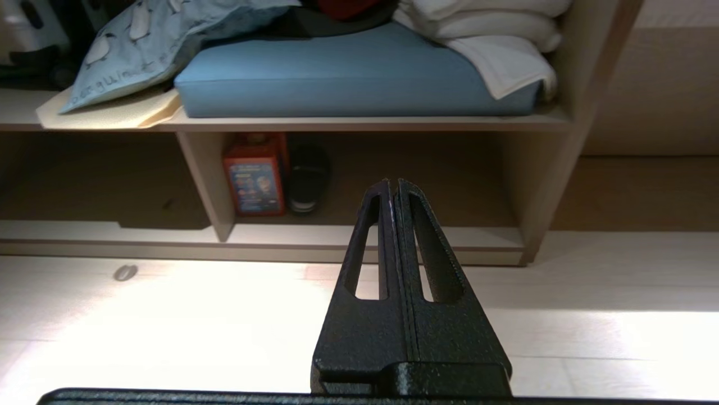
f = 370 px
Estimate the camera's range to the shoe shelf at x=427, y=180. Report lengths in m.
Somewhere near 1.130m.
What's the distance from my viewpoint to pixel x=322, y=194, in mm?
1051mm.
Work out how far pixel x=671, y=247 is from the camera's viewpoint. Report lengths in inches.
Estimated at 39.4in.
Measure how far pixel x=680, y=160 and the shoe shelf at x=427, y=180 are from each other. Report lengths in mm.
roughly 936mm
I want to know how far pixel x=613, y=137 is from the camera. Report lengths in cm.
Roughly 126.6cm from the viewpoint.
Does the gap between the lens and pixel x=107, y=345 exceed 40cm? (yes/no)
Yes.
